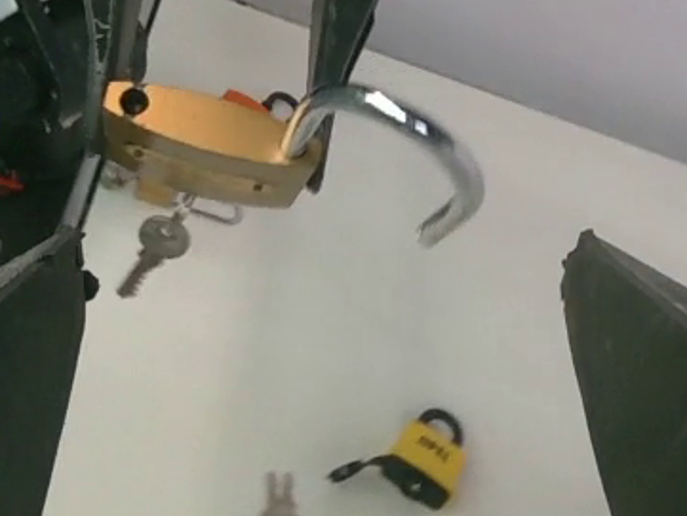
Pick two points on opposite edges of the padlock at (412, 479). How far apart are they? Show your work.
Physical size ≈ 4.4 cm
Opposite edges: (392, 448), (430, 507)
Size in the image = √((430 - 392)² + (507 - 448)²) = 70 px
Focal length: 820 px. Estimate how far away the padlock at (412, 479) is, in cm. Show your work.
Distance from the camera = focal length × physical size / size in the image = 820 × 4.4 / 70 = 51.5 cm
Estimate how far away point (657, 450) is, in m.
0.106
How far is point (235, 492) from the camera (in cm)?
48.5
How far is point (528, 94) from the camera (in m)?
0.916
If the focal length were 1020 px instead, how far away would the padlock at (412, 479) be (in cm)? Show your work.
Distance from the camera = focal length × physical size / size in the image = 1020 × 4.4 / 70 = 64.1 cm
